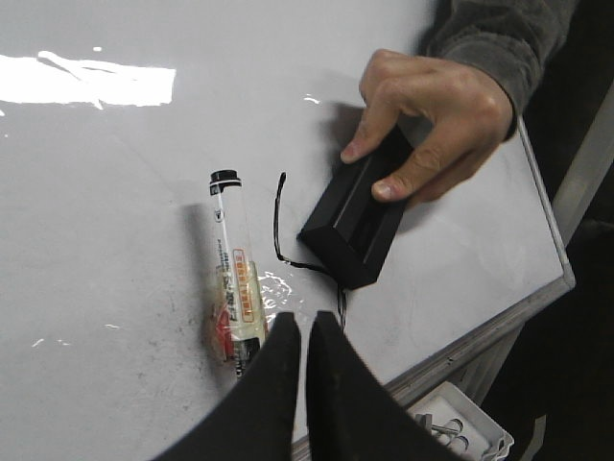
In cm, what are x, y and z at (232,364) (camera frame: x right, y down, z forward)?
(-3.5, 7.1, 22.0)

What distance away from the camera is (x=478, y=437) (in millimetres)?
547

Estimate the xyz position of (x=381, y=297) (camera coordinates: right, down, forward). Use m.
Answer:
(0.051, 0.060, 0.329)

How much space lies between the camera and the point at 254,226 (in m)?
0.251

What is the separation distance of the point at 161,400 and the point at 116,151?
10.4cm

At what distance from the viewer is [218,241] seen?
223mm

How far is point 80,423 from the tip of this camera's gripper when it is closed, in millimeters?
106

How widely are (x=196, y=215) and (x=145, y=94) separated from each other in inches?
2.35

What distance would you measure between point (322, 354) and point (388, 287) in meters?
0.255

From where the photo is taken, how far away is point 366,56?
38.5 centimetres

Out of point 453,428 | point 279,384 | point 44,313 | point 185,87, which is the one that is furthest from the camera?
point 453,428

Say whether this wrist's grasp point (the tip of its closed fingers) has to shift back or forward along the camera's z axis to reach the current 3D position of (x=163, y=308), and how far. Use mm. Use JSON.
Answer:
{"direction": "forward", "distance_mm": 85}

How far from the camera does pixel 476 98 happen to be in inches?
11.30

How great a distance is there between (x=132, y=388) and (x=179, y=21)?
17.6 cm

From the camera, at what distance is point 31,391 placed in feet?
0.532

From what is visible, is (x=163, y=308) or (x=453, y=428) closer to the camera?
(x=163, y=308)

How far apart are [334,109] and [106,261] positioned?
0.201m

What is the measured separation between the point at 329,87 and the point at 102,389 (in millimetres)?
242

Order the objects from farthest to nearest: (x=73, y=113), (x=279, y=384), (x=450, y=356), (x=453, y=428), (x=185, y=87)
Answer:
(x=453, y=428) > (x=450, y=356) > (x=185, y=87) > (x=73, y=113) > (x=279, y=384)

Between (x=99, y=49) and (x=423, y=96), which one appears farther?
(x=423, y=96)

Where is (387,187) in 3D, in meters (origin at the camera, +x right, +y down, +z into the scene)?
(0.050, -0.015, 0.295)

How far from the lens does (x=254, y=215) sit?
25.2cm

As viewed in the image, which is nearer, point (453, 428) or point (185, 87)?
point (185, 87)

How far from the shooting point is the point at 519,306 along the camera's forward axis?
48.1 centimetres

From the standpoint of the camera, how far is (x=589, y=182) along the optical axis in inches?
24.04

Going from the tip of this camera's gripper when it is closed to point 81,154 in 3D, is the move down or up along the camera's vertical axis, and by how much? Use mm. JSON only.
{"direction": "up", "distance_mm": 56}

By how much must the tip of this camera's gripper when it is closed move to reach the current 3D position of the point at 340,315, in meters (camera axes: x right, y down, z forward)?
(0.021, 0.031, 0.176)
